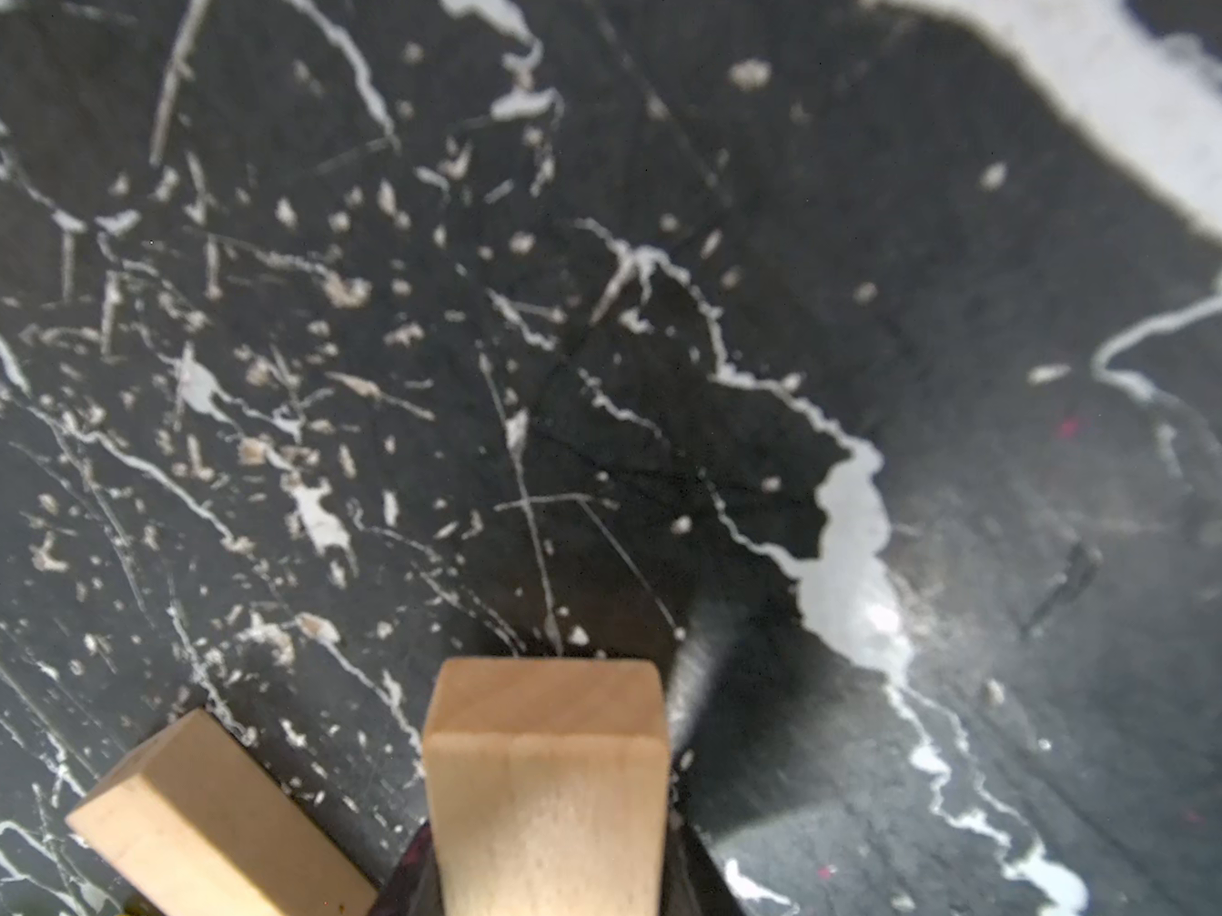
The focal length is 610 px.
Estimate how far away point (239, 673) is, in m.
0.101
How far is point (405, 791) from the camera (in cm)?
10.4
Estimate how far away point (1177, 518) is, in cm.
6.3
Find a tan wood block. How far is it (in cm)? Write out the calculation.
Pixel: (545, 740)
Edge pixels: (435, 848), (662, 848)
Size in pixels = 662 − 435 = 227 px
Actual size ≈ 2.7 cm
Depth = focal length × actual size ÷ size in pixels = 610 × 2.7 ÷ 227 = 7.3 cm
